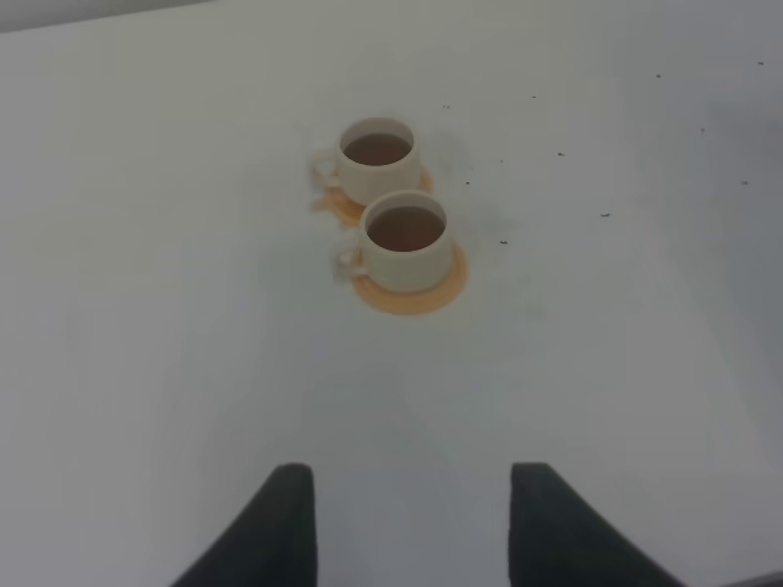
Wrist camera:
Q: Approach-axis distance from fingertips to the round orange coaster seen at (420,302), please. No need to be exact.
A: 23 centimeters.
